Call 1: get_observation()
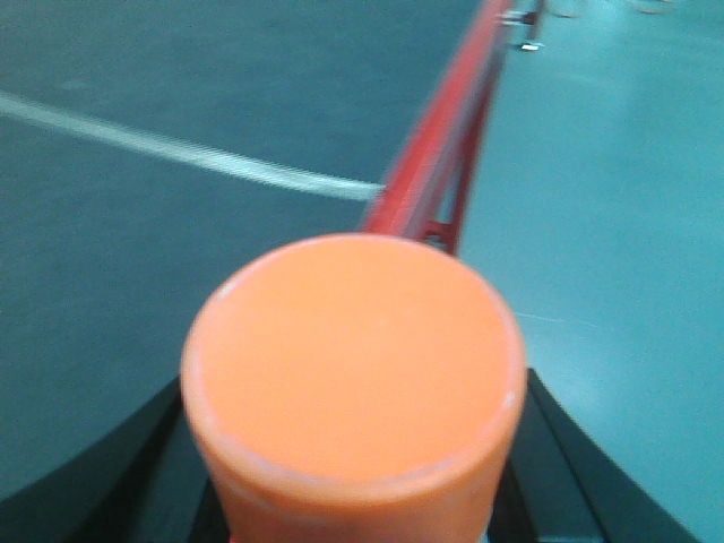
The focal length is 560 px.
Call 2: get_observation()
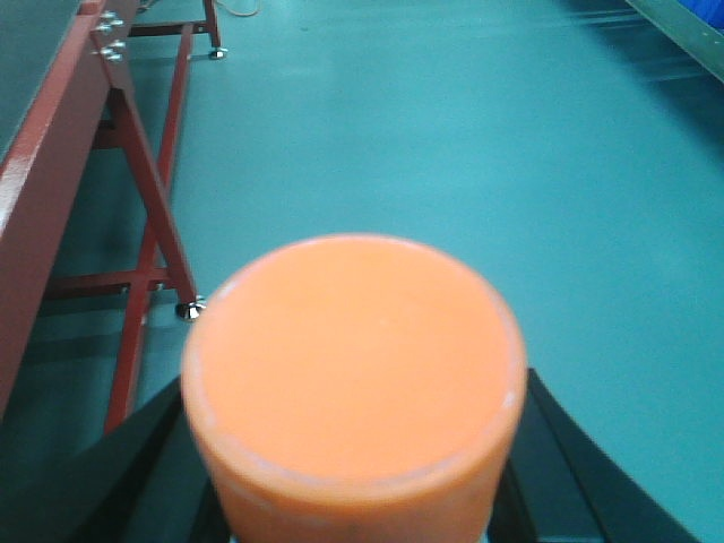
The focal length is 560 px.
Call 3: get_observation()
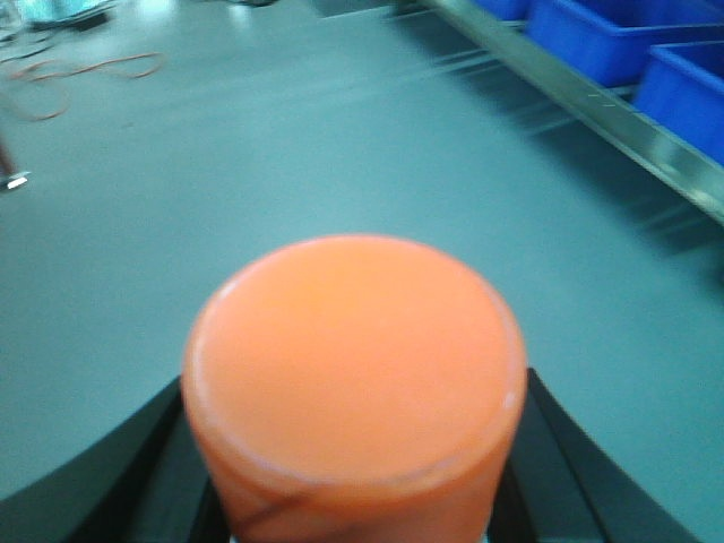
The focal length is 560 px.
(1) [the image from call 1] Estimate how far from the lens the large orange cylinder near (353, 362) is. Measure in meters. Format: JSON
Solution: {"estimate_m": 0.08}
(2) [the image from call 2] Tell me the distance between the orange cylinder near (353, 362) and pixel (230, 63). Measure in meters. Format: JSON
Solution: {"estimate_m": 2.22}
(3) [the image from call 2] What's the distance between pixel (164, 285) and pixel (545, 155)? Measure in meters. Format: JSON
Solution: {"estimate_m": 1.22}
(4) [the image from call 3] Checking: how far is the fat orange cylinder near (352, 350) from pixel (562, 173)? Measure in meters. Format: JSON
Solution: {"estimate_m": 1.86}
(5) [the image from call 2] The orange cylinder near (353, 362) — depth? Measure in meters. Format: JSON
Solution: {"estimate_m": 0.09}
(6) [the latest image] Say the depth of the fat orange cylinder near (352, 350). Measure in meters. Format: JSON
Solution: {"estimate_m": 0.08}
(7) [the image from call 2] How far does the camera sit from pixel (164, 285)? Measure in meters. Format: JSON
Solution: {"estimate_m": 1.32}
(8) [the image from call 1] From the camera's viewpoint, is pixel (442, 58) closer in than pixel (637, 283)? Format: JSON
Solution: {"estimate": true}
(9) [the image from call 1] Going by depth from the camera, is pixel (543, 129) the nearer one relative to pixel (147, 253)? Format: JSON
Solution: {"estimate": false}
